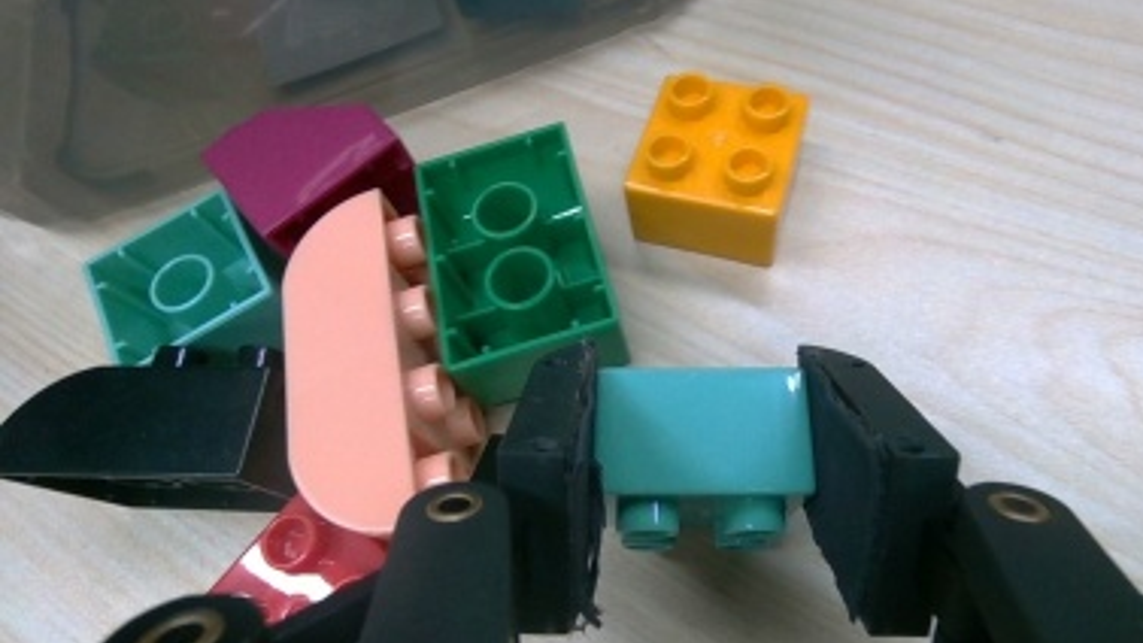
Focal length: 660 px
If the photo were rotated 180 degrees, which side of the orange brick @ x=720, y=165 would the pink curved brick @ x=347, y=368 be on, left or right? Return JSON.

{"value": "right"}

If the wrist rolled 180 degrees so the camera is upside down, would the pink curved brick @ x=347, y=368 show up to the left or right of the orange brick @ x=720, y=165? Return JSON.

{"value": "right"}

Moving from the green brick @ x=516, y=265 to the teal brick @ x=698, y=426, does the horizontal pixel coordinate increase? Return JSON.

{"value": "yes"}

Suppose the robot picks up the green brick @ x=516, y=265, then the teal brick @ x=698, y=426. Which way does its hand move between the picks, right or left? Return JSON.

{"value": "right"}

